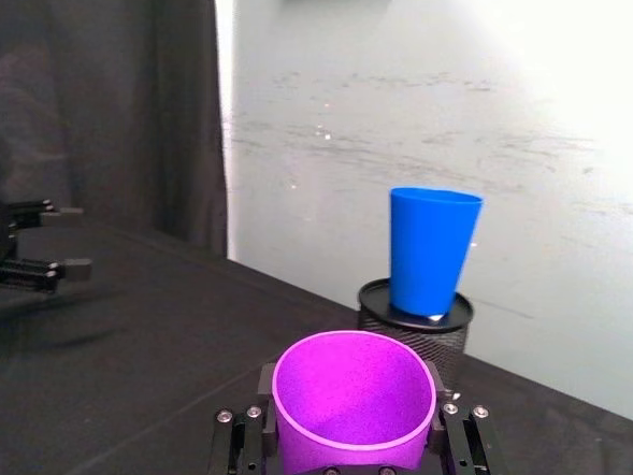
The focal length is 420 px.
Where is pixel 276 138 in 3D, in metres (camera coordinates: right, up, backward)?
(-0.089, 0.222, -0.950)

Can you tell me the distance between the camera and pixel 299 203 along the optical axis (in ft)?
3.081

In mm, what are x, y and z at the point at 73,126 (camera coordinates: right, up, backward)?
(-443, 203, -770)

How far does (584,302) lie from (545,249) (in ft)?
0.296

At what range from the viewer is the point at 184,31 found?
34.47 inches

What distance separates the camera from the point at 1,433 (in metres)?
0.287

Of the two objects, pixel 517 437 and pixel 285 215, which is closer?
pixel 517 437

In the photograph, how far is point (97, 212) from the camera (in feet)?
2.754

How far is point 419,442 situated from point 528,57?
623 millimetres

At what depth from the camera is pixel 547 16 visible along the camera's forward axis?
0.568 m

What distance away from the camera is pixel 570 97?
566mm

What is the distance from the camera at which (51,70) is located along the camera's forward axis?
2.382 ft

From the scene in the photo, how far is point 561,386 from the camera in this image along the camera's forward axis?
643 millimetres

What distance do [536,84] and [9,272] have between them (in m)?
0.652

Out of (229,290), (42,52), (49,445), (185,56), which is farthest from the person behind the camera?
(185,56)

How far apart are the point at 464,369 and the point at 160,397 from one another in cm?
28.0

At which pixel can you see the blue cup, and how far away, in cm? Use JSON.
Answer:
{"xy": [431, 249], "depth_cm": 27.6}

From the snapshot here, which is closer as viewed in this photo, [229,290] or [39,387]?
[39,387]
